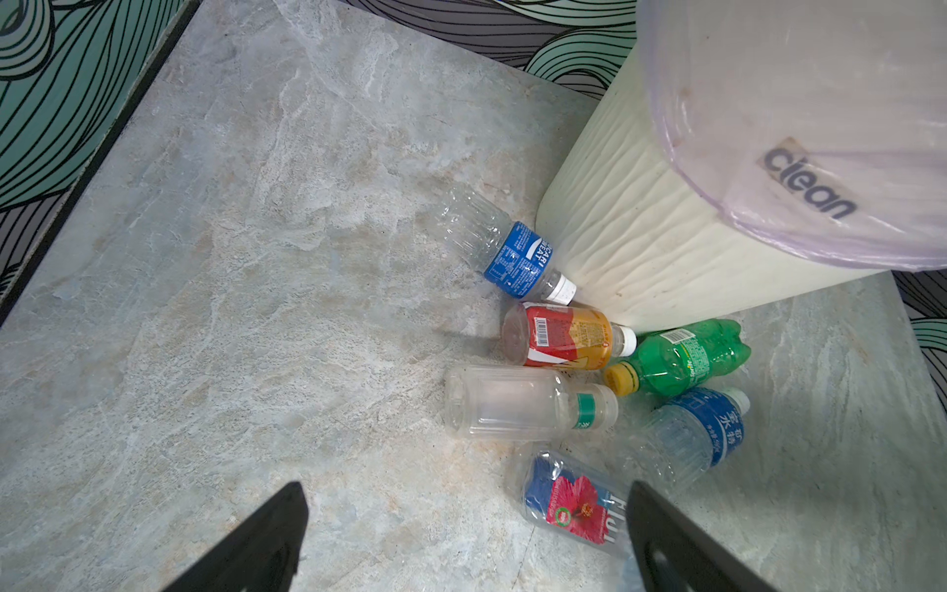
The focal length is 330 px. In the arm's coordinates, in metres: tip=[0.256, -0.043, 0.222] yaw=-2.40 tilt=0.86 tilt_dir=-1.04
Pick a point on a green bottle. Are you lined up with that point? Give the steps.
Green bottle: pixel (675, 358)
Going straight down, the gripper lands at: (401, 460)
Offset right in the picture: about 0.263 m
Offset up in the picture: about 0.086 m
Picture right, in the arm's axes = (cos(yaw), sin(yaw)) = (cos(-2.40), sin(-2.40)) = (-0.737, -0.675)
Picture up, in the arm's axes = (-sin(yaw), cos(yaw)) = (0.675, -0.737)
Move = offset right * picture right + offset up * picture up = 0.263 * (-0.737, -0.675) + 0.086 * (0.675, -0.737) = (-0.136, -0.241) m
Goal = tip + move = (0.256, -0.043) + (-0.136, -0.241) = (0.120, -0.284) m
Length of the move = sqrt((-0.136)^2 + (-0.241)^2) = 0.277 m
Lined up (within 0.02 m)? 0.277 >= 0.02, so no
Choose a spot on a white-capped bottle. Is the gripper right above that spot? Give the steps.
White-capped bottle: pixel (501, 401)
Going straight down, the gripper lands at: (401, 460)
Offset right in the picture: about 0.080 m
Offset up in the picture: about 0.045 m
Picture right, in the arm's axes = (cos(yaw), sin(yaw)) = (cos(-2.40), sin(-2.40)) = (-0.737, -0.675)
Picture up, in the arm's axes = (-sin(yaw), cos(yaw)) = (0.675, -0.737)
Move = offset right * picture right + offset up * picture up = 0.080 * (-0.737, -0.675) + 0.045 * (0.675, -0.737) = (-0.029, -0.087) m
Goal = tip + move = (0.256, -0.043) + (-0.029, -0.087) = (0.227, -0.130) m
Length of the move = sqrt((-0.029)^2 + (-0.087)^2) = 0.092 m
Lined up (within 0.02 m)? 0.092 >= 0.02, so no
